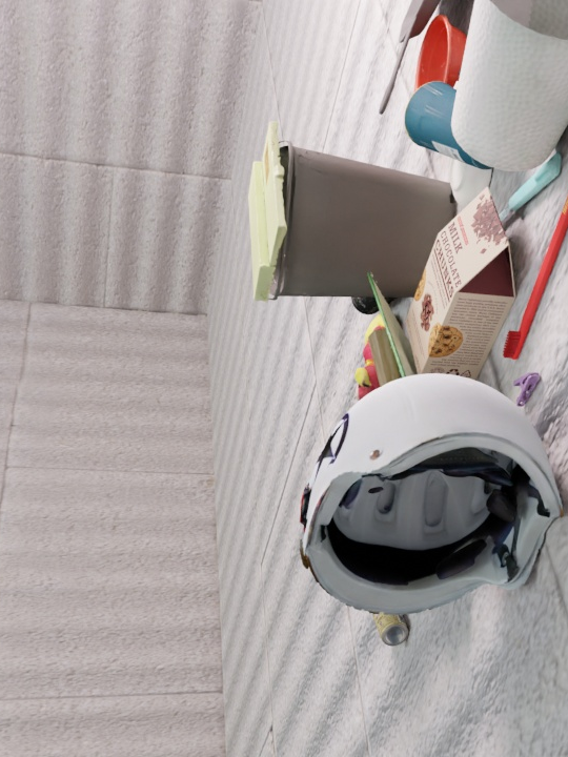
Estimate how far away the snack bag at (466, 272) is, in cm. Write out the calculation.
Edges: (488, 189), (418, 371)
True size ≈ 21.6 cm
Size in the image = √((488 - 418)² + (371 - 189)²) = 195 px
Focal length ≈ 970 px
Distance from the camera = focal length · true size / size in the image = 970 · 21.6 / 195 = 107.4 cm
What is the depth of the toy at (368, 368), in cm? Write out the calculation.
Edges: (375, 315), (366, 395)
True size ≈ 11.7 cm
Size in the image = √((375 - 366)² + (395 - 315)²) = 81 px
Distance from the camera = focal length · true size / size in the image = 970 · 11.7 / 81 = 140.1 cm
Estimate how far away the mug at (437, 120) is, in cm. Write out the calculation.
Edges: (440, 81), (480, 169)
True size ≈ 10.9 cm
Size in the image = √((480 - 440)² + (169 - 81)²) = 97 px
Distance from the camera = focal length · true size / size in the image = 970 · 10.9 / 97 = 109.0 cm
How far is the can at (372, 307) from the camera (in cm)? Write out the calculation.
Edges: (351, 302), (400, 302)
True size ≈ 7.4 cm
Size in the image = 400 - 351 = 49 px
Distance from the camera = focal length · true size / size in the image = 970 · 7.4 / 49 = 146.5 cm
